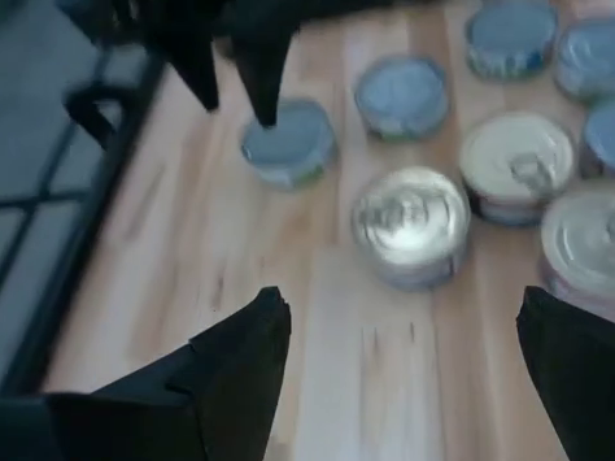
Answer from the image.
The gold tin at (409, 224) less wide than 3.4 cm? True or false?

false

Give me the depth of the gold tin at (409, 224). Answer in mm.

300

